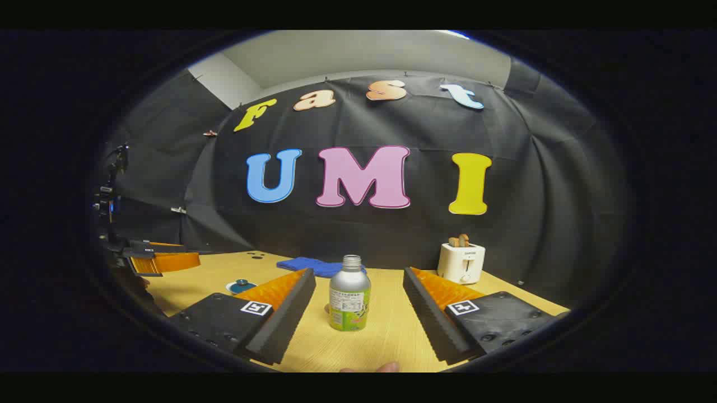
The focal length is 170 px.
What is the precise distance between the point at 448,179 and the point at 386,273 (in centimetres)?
48.3

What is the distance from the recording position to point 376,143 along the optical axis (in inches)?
24.59

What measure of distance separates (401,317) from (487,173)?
0.685 meters

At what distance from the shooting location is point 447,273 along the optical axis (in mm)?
445

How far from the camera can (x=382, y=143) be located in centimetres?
62.0

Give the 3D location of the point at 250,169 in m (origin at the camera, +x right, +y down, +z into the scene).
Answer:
(-0.554, -0.260, 0.695)

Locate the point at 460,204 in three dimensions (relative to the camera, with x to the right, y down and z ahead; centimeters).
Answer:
(39.5, -4.6, 57.3)

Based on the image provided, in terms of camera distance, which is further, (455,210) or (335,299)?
(455,210)

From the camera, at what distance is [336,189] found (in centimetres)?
66.7

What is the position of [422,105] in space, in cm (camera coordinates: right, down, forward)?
(29.3, -57.6, 57.0)

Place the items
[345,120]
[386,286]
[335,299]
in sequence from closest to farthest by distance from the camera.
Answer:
[335,299] < [386,286] < [345,120]

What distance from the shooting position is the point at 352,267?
0.261 m

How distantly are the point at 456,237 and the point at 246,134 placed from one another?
1152mm

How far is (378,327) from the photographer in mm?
270

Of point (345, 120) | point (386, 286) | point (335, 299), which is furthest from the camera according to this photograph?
point (345, 120)

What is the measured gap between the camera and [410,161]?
601mm

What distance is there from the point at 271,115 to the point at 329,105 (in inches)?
13.56

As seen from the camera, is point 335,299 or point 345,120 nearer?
point 335,299

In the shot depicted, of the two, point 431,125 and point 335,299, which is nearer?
point 335,299

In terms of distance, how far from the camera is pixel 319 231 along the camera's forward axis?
0.698 metres

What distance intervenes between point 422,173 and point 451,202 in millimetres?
171

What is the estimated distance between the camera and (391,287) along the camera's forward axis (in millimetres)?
498

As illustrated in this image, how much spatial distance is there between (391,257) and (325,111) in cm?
81.2
